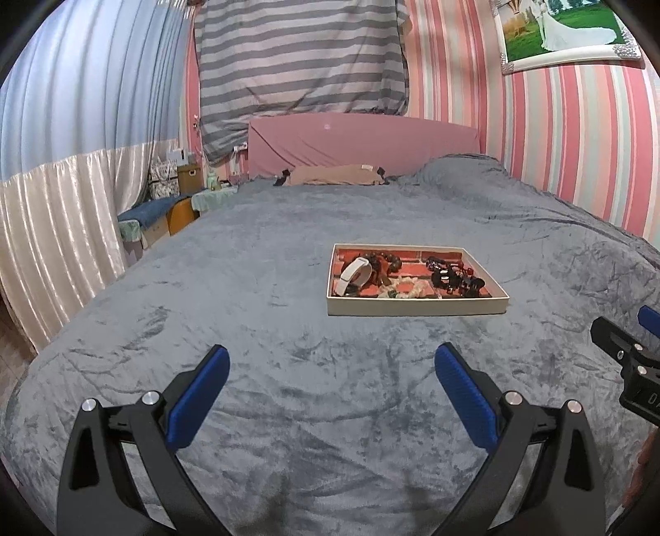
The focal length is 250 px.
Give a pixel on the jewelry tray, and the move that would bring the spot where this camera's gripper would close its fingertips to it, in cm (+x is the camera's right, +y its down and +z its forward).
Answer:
(417, 307), offset (13.9, 2.6, 26.1)

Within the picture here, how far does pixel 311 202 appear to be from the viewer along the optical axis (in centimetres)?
114.1

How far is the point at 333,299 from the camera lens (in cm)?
39.7

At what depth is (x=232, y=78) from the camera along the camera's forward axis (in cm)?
154.4

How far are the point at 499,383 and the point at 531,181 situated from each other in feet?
5.520

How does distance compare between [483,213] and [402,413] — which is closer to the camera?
[402,413]

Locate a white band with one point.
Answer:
(353, 274)

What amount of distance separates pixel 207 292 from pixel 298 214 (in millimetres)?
565

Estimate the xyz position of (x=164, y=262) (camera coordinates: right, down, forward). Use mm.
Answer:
(-457, -22, 591)

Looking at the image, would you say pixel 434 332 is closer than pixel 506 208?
Yes

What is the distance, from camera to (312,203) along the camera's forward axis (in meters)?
1.123

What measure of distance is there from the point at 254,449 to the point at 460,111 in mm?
2572

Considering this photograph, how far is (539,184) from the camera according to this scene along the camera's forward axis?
1.165 metres

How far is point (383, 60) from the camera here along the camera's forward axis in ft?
4.925

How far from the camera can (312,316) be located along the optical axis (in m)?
0.409

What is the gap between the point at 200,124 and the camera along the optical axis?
1.767 meters

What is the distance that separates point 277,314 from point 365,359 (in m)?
0.169

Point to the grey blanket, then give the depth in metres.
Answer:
(206, 289), 0.481 metres

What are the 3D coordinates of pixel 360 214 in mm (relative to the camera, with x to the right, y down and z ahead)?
(114, -217, 961)

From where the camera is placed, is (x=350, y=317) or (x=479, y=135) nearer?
(x=350, y=317)
